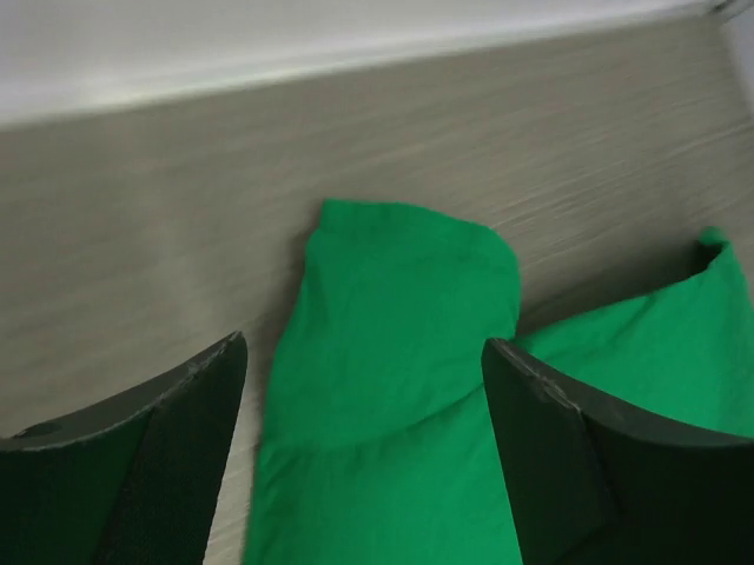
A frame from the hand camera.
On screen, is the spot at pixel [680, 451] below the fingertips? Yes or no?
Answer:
Yes
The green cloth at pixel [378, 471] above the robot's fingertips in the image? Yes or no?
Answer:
No
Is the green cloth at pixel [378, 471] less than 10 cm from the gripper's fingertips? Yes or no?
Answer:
No
